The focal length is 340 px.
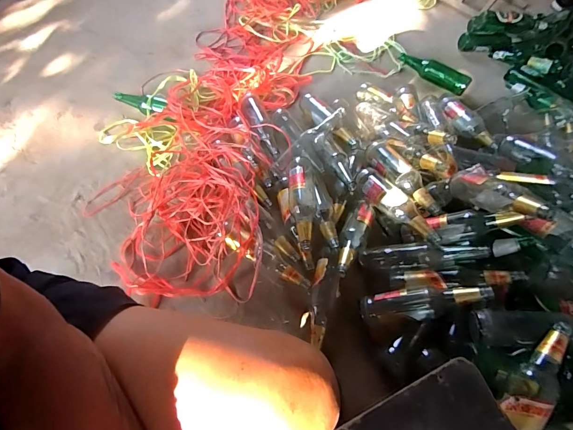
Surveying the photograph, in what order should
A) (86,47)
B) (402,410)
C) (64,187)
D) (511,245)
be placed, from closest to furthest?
(402,410) → (511,245) → (64,187) → (86,47)

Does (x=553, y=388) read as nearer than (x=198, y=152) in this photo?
Yes

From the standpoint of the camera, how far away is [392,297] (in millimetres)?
775

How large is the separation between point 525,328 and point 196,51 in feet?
4.432

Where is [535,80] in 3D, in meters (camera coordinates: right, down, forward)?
(0.930, -0.508, 1.352)

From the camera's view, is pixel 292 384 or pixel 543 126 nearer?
pixel 292 384

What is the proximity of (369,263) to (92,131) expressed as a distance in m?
0.964

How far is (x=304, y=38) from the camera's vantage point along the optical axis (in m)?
1.419

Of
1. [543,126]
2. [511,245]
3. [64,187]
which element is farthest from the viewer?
[543,126]

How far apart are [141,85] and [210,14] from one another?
54.2cm

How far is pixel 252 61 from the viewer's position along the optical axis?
4.202 feet

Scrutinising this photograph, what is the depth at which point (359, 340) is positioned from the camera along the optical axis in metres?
0.800

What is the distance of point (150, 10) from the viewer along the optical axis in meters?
1.520

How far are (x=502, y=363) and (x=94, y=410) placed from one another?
72.9cm

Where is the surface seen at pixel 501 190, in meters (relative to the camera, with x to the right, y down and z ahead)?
(0.431, -0.049, 0.722)

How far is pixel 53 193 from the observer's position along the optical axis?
932 millimetres

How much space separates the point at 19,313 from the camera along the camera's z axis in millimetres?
252

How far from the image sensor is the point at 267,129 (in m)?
1.060

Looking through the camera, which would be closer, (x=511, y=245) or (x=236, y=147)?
(x=511, y=245)

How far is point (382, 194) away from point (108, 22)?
1.417 meters

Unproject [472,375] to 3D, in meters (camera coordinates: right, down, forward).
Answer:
(0.304, 0.266, 0.586)

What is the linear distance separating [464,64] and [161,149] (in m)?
1.301

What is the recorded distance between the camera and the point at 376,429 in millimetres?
527
